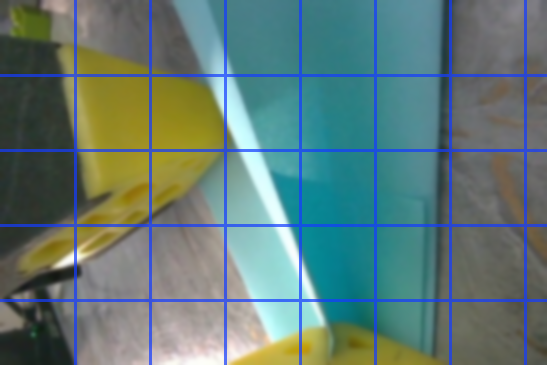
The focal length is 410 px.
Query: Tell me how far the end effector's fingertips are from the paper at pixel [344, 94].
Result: Something like 56 mm.
